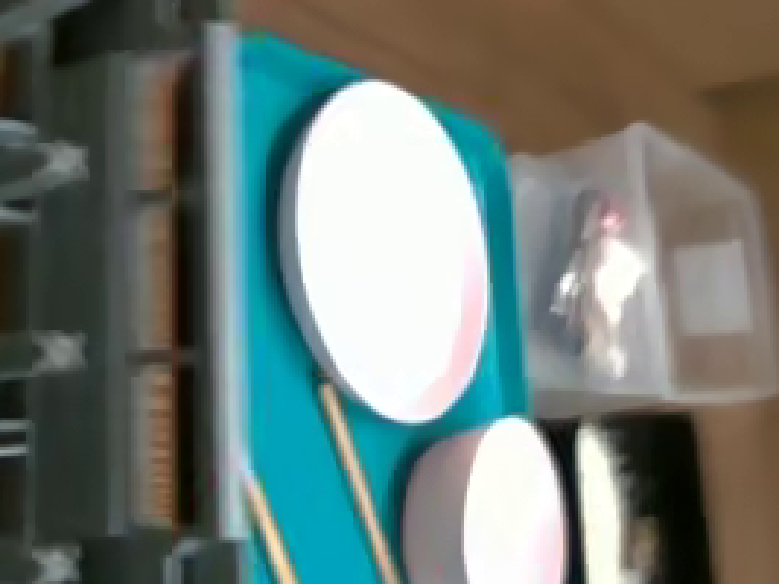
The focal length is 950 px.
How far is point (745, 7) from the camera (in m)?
0.962
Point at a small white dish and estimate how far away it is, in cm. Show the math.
Pixel: (380, 243)
Edges: (343, 89), (425, 421)
Apparent span = √((425 - 343)² + (421 - 89)²) = 342 px
Actual span ≈ 18.4 cm
Depth = focal length · actual span / apparent span = 950 · 18.4 / 342 = 51.1 cm
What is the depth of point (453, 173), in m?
0.580
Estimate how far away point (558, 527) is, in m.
0.555
